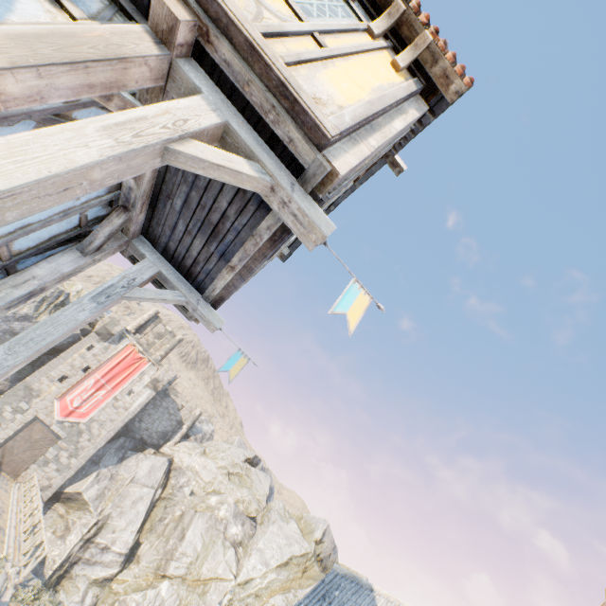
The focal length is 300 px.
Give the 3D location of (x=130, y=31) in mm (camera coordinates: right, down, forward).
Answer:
(-1217, -1911, 2135)

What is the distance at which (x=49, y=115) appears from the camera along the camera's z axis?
2.38 metres

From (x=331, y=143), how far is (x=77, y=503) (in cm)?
3693

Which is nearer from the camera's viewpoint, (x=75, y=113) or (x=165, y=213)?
(x=75, y=113)

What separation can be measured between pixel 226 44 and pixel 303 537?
36535mm

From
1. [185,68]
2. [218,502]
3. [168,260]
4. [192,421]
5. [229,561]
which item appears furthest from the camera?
[192,421]

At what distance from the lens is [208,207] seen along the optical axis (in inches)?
135

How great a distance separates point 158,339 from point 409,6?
41.9m

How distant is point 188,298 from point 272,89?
10.2 feet

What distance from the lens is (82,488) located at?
2733 centimetres

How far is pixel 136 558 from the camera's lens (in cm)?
2611

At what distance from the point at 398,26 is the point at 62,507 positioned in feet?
126

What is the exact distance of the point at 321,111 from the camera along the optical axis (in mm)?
2346

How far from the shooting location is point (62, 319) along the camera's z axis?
359 centimetres

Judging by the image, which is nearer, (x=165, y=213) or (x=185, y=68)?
(x=185, y=68)

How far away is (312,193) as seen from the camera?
2678 millimetres

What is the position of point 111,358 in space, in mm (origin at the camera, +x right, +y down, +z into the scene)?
(-19647, 5676, 31047)

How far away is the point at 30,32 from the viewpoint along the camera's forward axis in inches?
67.8

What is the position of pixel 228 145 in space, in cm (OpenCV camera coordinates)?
(-62, -131, 252)

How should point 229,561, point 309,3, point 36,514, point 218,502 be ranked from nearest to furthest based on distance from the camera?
point 309,3 < point 36,514 < point 229,561 < point 218,502

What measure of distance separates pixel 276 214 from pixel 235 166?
2.29ft

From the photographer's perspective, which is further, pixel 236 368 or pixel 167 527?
pixel 167 527

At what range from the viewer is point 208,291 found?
14.6 feet
